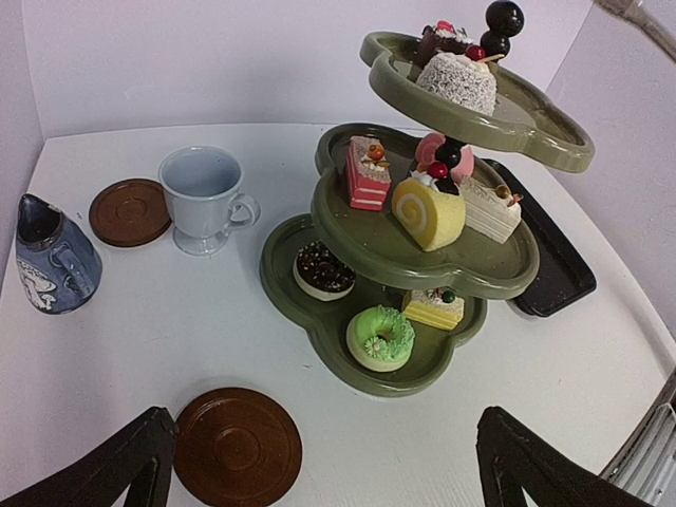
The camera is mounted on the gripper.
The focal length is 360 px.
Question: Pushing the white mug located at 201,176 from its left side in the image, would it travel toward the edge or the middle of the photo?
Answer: The middle

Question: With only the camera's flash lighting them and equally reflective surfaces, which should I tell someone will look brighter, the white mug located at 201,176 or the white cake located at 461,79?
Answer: The white cake

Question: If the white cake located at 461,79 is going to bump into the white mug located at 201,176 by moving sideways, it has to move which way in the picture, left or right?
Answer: Left

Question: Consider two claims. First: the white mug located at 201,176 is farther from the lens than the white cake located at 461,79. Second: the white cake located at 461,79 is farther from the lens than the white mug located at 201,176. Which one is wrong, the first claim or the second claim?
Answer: The second claim

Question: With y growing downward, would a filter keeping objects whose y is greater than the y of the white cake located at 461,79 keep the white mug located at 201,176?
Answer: Yes

